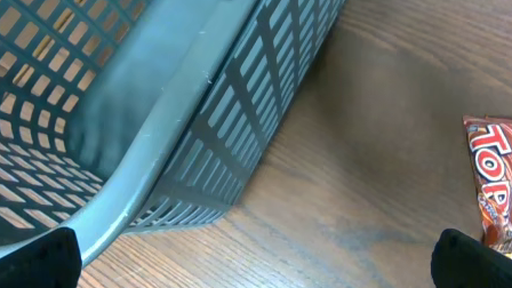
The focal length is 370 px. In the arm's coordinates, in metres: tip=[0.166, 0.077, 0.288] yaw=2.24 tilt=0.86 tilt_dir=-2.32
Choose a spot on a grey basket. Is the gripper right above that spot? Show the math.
Grey basket: at (104, 36)
Where the gripper would land: (305, 266)
Offset right in the image ≈ -0.223 m
Offset up in the image ≈ 0.254 m
Image right, in the arm's axes = (cos(yaw), sin(yaw)) = (cos(2.24), sin(2.24)) = (-0.620, 0.784)
Image up, in the arm's axes = (-sin(yaw), cos(yaw)) = (-0.784, -0.620)
Move = offset right * image right + offset up * image up = -0.223 * (-0.620, 0.784) + 0.254 * (-0.784, -0.620) = (-0.061, -0.332) m
Target = tip + move = (0.166, 0.077) + (-0.061, -0.332) = (0.105, -0.255) m
Length of the move = sqrt((-0.061)^2 + (-0.332)^2) = 0.338 m
Lined up (within 0.02 m)? 0.338 >= 0.02, so no
